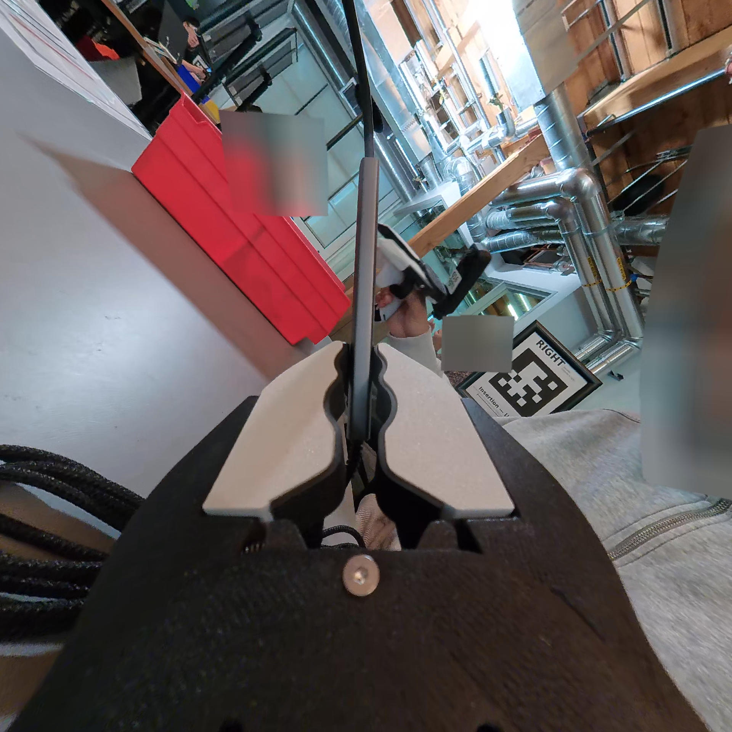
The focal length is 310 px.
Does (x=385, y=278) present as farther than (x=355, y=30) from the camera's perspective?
Yes

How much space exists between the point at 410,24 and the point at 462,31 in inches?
54.41

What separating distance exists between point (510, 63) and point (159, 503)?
3123 mm

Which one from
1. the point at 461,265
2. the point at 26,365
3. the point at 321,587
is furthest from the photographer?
the point at 461,265

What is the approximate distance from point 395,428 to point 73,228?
0.26 m

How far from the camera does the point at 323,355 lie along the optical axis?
114 mm

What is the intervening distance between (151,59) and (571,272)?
4.03 m

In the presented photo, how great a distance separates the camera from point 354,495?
344 millimetres

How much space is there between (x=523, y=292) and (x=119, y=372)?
13.793 ft

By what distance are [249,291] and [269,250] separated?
0.06m

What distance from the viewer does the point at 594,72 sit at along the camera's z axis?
247.5cm

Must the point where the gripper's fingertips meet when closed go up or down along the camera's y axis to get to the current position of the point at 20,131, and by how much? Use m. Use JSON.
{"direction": "up", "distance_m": 0.160}

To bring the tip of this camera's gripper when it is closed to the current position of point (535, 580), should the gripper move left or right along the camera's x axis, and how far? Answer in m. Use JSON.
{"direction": "right", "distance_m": 0.030}

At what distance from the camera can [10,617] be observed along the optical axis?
78 mm

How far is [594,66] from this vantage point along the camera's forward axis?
245.8 cm

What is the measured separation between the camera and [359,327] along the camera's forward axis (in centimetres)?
12.0

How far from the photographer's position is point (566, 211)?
240.9 centimetres

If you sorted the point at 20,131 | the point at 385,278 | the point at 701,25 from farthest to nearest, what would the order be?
the point at 701,25 → the point at 385,278 → the point at 20,131

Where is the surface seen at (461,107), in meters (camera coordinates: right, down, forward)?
(1.248, -3.380, 4.012)

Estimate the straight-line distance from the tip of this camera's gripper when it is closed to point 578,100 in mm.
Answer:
3702

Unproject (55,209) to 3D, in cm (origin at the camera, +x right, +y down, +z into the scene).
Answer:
(-20.1, -10.1, 19.9)

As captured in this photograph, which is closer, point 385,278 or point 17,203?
point 17,203

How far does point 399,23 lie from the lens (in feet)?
11.78

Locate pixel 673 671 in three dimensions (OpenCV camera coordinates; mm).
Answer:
(181, 179, 181)

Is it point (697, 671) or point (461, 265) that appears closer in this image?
point (697, 671)

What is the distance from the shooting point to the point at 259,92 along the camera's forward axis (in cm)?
121.4

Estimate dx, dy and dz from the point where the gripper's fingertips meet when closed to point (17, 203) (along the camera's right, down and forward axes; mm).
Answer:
(-197, -83, 31)
